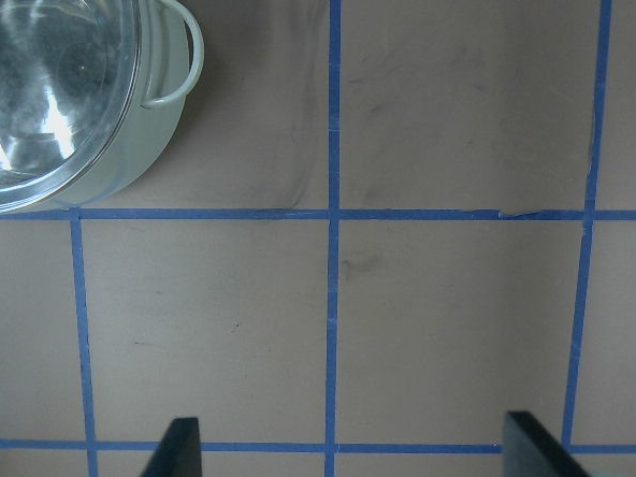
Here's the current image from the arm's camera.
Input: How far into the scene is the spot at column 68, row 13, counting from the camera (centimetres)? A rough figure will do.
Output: 38
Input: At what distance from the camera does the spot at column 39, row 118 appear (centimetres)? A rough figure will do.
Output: 39
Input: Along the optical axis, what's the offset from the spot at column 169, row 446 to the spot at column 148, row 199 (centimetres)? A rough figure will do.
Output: 34
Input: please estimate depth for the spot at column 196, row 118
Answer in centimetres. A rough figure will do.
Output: 45
